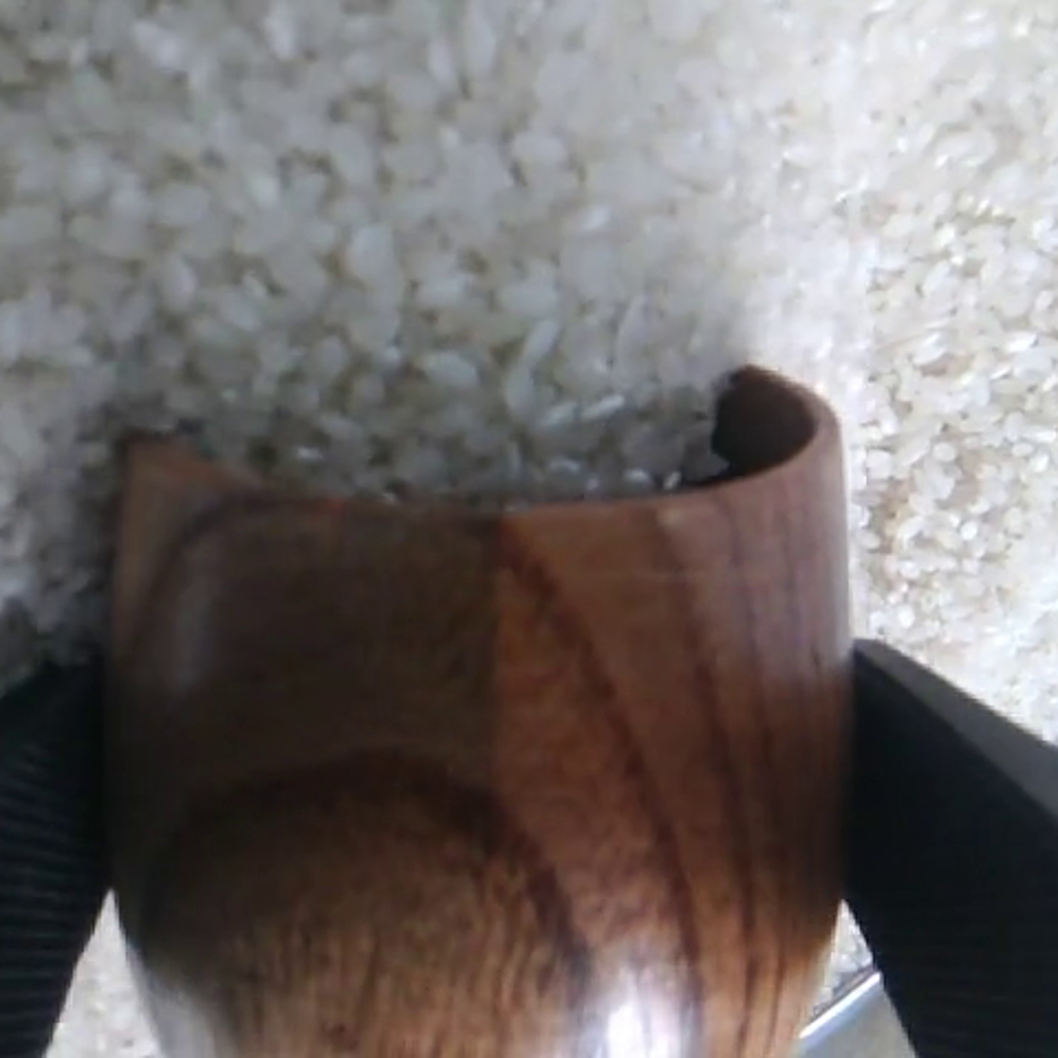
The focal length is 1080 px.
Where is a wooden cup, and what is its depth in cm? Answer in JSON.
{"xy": [477, 783], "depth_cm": 7.8}
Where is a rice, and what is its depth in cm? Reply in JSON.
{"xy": [404, 243], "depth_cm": 10.2}
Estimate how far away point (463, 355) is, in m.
0.109
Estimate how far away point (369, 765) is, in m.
0.078
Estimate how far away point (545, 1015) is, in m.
0.080
